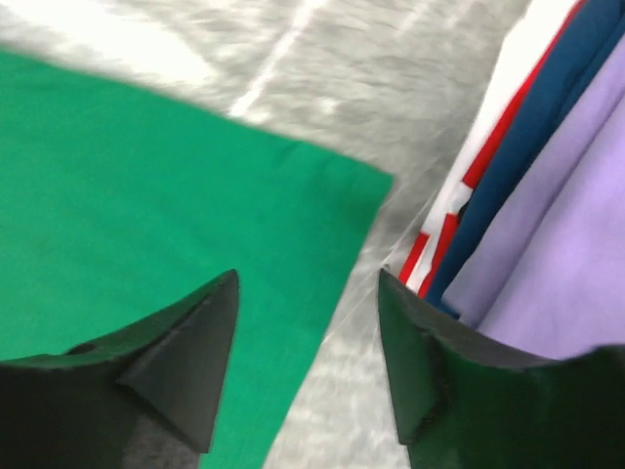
TCP advance needed to reach the green cloth at column 138, row 194 ... 2.6 inches
the green cloth at column 138, row 194 left/right from fingers ... 3.7 inches left
